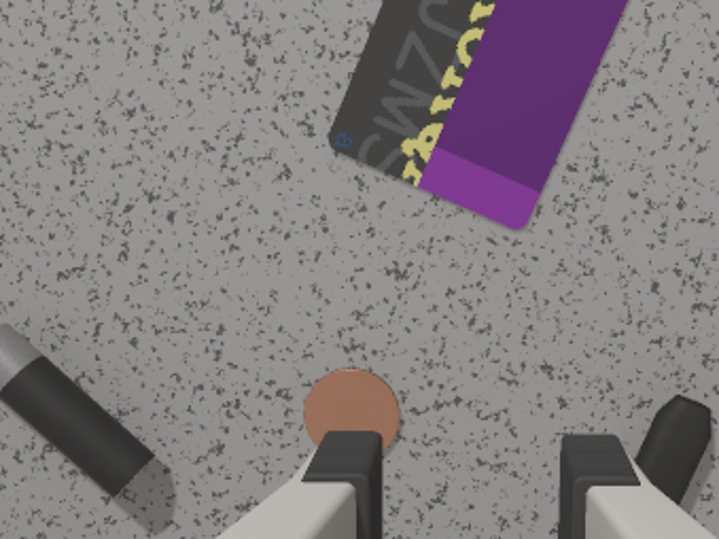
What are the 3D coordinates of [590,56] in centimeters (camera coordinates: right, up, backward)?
(5.6, 5.2, -20.9)

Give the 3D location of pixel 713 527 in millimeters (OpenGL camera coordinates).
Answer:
(94, -69, -223)

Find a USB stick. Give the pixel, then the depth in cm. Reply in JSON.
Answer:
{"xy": [675, 446], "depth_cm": 21.2}

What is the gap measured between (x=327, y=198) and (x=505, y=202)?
1.76 inches

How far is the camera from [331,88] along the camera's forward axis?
220mm

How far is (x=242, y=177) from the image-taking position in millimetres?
226

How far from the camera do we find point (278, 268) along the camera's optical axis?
0.750 ft

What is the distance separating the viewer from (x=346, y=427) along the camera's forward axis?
0.757ft

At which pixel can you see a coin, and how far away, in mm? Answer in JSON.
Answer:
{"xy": [351, 406], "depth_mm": 230}

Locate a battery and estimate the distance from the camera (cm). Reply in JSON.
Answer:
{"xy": [58, 408], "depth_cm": 22.8}

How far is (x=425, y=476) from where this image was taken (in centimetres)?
23.2

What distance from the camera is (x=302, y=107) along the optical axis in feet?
0.727

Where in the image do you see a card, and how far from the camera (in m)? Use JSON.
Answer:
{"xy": [495, 20], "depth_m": 0.211}

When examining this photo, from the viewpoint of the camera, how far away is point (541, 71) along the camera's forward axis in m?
0.211

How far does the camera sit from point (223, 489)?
240 millimetres
